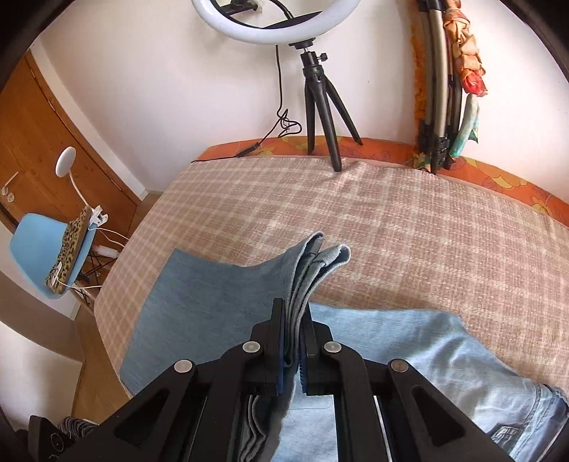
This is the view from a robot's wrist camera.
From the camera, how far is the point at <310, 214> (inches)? Around 12.5in.
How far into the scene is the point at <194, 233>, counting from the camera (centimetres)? I'd estimate 39.4cm.
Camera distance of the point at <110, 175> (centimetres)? It's 125.5cm away.
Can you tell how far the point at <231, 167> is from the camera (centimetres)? Close to 48.7cm.
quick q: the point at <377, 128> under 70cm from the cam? yes
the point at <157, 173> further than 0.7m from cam yes
